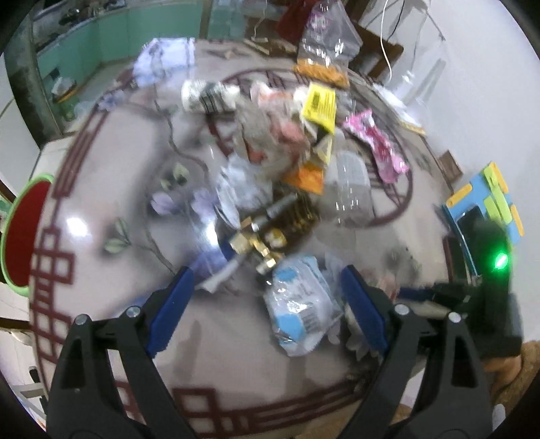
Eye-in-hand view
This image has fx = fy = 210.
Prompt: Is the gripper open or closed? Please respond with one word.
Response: Open

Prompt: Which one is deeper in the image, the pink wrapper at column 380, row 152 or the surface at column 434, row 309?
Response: The pink wrapper at column 380, row 152

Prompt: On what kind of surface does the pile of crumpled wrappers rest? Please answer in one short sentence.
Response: The crumpled wrappers are on a table with a floral pattern.

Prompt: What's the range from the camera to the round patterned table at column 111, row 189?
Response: 19.8 cm

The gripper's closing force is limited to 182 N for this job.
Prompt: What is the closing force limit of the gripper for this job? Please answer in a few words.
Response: 182 N

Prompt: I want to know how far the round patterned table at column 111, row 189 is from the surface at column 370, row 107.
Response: 60.4 cm

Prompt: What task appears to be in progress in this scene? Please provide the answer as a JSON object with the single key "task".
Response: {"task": "picking up wrappers and other litter from a table"}

